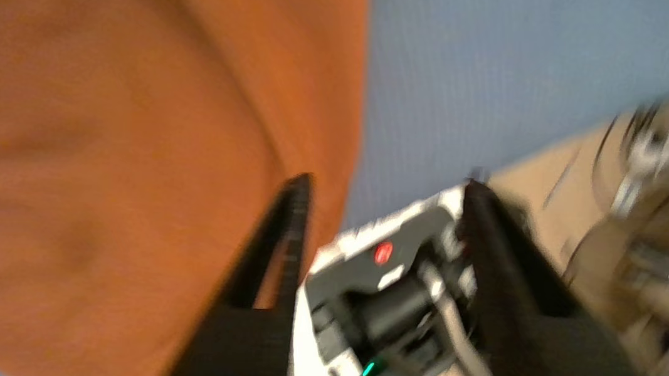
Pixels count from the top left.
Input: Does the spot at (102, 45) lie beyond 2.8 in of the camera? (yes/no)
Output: yes
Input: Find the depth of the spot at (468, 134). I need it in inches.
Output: approx. 9 in
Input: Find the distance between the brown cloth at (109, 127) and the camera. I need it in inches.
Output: approx. 7 in
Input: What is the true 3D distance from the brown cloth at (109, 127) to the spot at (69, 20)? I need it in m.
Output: approx. 0.04 m
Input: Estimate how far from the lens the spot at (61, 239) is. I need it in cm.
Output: approx. 19 cm
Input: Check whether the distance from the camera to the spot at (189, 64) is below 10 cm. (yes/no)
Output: no
